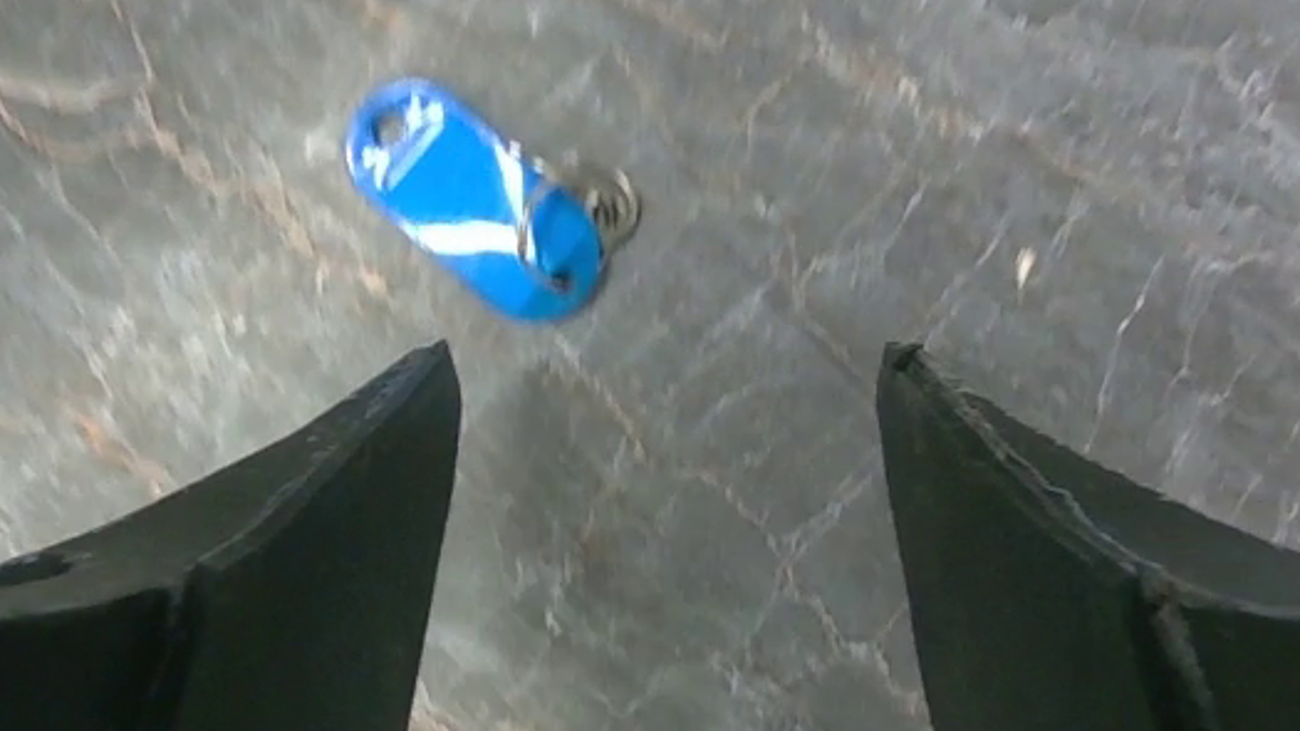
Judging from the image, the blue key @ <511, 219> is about 1.9 in long.
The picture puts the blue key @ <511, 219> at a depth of 6.8 in.
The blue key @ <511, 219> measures 0.9 in across.
